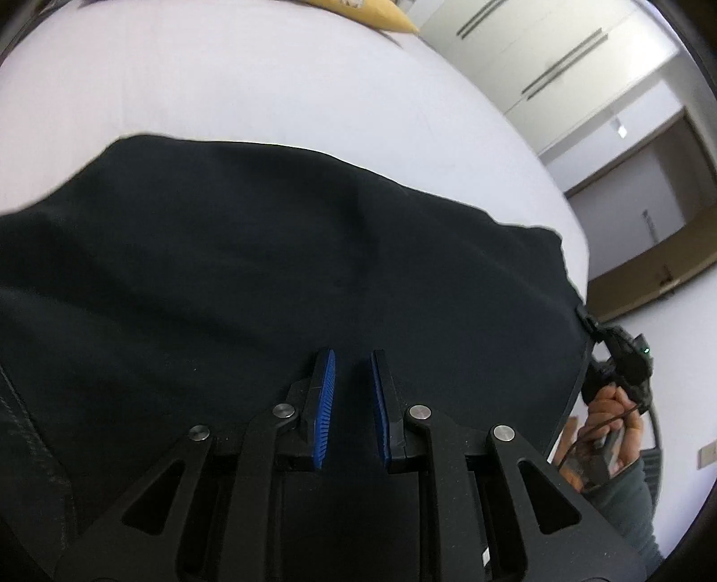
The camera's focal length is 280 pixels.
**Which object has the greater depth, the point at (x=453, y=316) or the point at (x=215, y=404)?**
the point at (x=453, y=316)

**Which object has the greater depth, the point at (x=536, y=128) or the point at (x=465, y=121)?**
the point at (x=536, y=128)

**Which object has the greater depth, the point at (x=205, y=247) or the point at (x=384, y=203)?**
the point at (x=384, y=203)

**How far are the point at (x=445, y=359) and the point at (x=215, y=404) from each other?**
roughly 0.114 m

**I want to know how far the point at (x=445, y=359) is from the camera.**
roughly 0.139 m

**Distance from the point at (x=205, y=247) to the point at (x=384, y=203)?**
roughly 0.100 m

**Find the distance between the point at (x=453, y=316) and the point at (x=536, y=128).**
roughly 2.479 m

